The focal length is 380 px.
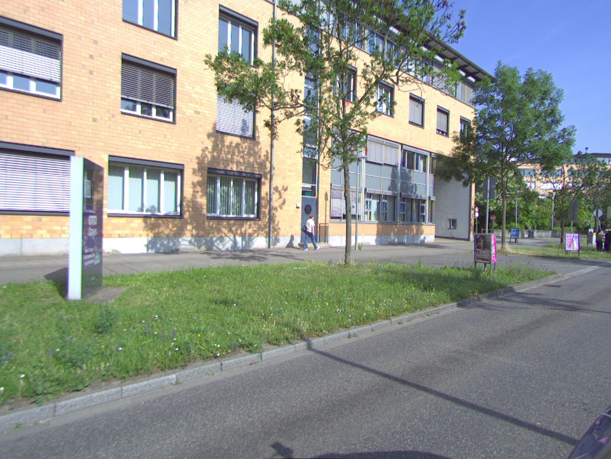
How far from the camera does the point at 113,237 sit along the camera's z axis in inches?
528

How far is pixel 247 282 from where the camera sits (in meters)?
8.60

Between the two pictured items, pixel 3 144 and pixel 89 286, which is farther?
pixel 3 144

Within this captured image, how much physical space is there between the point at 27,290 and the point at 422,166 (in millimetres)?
25343

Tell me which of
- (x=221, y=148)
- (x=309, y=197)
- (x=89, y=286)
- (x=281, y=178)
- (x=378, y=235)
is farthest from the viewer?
(x=378, y=235)

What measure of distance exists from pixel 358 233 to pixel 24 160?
1598cm

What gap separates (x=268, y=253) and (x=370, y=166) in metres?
10.6

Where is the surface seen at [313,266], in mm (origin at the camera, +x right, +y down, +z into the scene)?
(230, 1045, 11264)

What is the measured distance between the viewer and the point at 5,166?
11.5 meters

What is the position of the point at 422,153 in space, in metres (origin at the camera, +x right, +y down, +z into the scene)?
(8.59, -5.37, 27.53)

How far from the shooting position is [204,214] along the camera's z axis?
15662mm

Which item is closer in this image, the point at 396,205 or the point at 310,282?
the point at 310,282

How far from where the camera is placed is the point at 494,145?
18852 mm

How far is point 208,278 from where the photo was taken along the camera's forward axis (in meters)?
8.74

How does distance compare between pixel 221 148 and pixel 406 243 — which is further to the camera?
pixel 406 243

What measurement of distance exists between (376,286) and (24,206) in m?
11.0

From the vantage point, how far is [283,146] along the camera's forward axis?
721 inches

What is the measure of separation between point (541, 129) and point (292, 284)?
16441 mm

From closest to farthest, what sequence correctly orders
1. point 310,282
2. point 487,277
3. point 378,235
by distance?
point 310,282, point 487,277, point 378,235

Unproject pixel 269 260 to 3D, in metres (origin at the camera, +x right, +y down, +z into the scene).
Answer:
(-1.23, 1.01, 12.84)

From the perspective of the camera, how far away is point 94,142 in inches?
507

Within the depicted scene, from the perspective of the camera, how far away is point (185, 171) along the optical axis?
1508 centimetres

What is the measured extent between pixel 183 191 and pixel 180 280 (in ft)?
24.5
